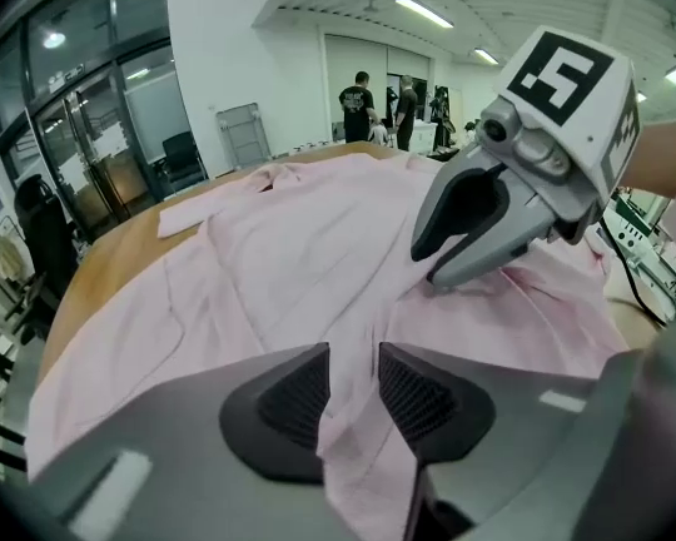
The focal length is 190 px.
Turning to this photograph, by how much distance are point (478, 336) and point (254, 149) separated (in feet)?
11.515

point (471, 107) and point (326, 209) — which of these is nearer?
point (326, 209)

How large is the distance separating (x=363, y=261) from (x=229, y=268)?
14.3cm

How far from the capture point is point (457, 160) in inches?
5.05

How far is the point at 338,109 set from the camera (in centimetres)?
302.1

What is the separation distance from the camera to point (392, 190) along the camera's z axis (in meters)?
0.293

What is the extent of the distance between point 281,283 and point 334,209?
0.140 meters

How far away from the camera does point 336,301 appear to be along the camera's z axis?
16.4 centimetres

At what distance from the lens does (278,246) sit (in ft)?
0.704

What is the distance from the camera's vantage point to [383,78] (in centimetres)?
297.0

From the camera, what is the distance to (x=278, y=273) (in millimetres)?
187

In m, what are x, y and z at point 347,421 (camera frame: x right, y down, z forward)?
(0.004, 0.092, 0.099)

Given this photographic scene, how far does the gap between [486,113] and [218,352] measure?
0.882ft

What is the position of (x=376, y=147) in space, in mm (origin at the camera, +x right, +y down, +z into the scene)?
(131, -433, 573)

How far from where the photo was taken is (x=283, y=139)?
280.7 centimetres

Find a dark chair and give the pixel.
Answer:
(40,232)

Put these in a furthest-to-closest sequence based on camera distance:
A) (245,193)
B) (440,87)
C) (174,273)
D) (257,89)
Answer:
(440,87) > (257,89) > (245,193) > (174,273)

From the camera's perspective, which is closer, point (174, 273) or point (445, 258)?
point (445, 258)
